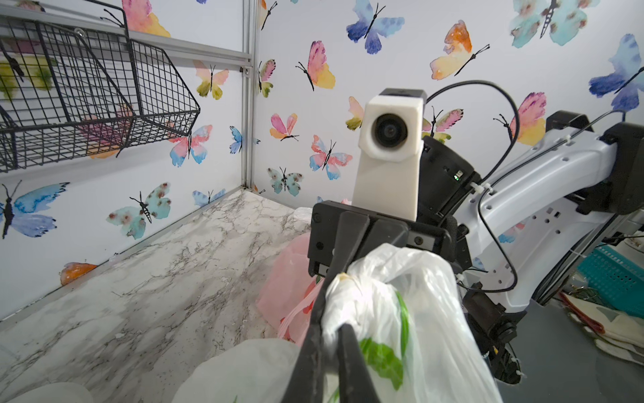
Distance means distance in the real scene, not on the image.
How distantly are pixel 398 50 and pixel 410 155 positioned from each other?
0.595 metres

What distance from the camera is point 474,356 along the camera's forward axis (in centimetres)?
8.4

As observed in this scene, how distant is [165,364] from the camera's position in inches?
13.86

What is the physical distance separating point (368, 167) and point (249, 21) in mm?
740

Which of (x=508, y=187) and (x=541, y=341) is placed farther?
(x=541, y=341)

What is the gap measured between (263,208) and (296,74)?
0.411m

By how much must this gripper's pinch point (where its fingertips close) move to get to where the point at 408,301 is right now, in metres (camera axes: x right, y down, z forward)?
(0.036, -0.011, 0.003)

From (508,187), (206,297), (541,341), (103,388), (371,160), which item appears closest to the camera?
(371,160)

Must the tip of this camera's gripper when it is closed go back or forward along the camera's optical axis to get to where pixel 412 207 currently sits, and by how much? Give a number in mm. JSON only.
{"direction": "forward", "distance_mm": 52}

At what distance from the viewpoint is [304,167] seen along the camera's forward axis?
0.805m

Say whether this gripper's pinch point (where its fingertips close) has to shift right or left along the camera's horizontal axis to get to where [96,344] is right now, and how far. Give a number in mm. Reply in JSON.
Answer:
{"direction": "left", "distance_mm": 361}

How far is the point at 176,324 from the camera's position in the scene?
1.330ft

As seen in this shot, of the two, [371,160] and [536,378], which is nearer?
[371,160]

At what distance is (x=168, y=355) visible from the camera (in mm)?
363

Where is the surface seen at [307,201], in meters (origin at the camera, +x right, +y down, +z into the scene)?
(-0.068, -0.014, 0.856)

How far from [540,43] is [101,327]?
99.6 centimetres

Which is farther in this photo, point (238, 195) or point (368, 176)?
point (238, 195)

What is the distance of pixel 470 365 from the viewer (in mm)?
83

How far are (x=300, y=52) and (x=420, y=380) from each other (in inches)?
30.00

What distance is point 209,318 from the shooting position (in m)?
0.425

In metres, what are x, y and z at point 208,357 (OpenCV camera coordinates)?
(-0.193, 0.235, 0.372)

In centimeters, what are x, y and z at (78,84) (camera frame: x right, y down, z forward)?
(-39.6, -18.2, 36.2)

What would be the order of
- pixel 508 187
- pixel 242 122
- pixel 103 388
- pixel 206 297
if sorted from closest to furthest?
pixel 508 187
pixel 103 388
pixel 206 297
pixel 242 122

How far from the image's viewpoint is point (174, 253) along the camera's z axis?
0.530 m

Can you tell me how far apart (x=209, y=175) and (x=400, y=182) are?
0.717 m

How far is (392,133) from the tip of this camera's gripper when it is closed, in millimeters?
97

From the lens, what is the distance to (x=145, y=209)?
0.550 m
